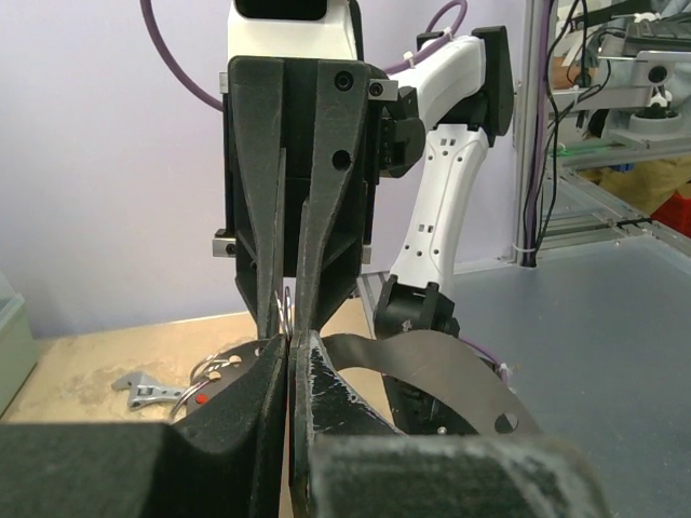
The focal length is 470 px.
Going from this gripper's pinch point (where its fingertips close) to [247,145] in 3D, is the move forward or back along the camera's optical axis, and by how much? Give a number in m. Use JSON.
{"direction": "forward", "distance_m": 0.037}

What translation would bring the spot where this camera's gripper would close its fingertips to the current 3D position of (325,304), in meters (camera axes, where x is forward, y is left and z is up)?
(0.049, -0.007, 0.006)

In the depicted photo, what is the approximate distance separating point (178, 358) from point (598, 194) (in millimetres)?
959

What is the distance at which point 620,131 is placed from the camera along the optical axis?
1.308 metres

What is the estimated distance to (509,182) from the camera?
0.788m

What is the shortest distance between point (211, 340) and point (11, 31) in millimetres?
520

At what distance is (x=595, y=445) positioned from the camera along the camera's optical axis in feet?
1.606

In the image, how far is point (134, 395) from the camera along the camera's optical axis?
610 millimetres

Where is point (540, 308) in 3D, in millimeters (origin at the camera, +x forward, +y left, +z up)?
(715, -294, -75)

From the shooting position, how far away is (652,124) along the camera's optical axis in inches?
48.76

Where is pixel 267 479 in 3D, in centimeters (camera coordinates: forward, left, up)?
(7.3, 1.3, -3.5)

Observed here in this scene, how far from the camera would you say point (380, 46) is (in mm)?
677

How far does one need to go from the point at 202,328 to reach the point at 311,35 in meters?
0.632

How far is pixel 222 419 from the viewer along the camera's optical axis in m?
0.079

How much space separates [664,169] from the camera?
1.379m

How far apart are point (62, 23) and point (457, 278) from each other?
711 millimetres

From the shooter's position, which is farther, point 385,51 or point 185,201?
point 185,201

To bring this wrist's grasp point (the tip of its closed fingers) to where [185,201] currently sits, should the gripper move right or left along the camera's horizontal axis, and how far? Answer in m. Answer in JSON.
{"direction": "left", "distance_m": 0.247}

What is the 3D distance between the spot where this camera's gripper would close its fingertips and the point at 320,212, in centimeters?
5.2

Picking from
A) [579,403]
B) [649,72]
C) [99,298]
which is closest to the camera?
[579,403]

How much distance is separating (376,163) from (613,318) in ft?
1.952

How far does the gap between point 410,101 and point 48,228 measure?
66.4 cm

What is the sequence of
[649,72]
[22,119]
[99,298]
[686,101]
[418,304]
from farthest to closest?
[686,101] > [99,298] > [649,72] > [22,119] > [418,304]

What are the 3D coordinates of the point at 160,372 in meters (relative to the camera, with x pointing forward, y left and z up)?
(0.666, 0.273, -0.168)

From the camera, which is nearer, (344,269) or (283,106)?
(283,106)

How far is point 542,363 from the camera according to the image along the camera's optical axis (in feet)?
1.984

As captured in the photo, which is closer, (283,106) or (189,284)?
(283,106)
